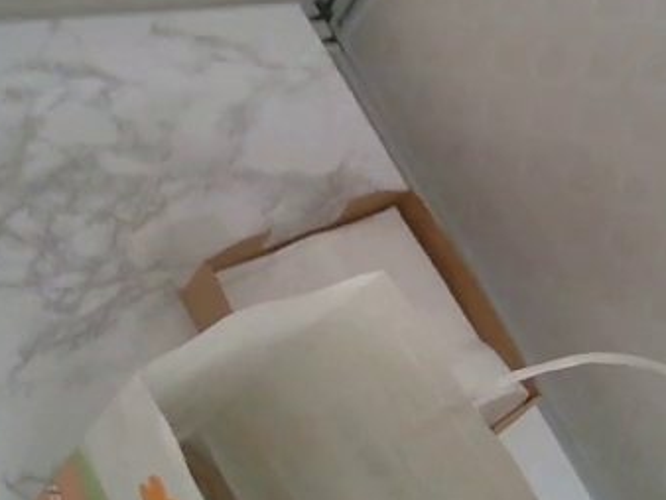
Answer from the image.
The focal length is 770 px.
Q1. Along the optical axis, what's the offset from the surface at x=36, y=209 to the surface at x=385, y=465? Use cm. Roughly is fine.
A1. -20 cm

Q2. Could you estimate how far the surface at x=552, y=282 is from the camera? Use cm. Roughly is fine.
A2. 72 cm

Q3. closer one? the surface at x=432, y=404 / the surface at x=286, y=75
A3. The surface at x=432, y=404

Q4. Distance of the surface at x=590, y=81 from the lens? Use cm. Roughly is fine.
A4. 64 cm

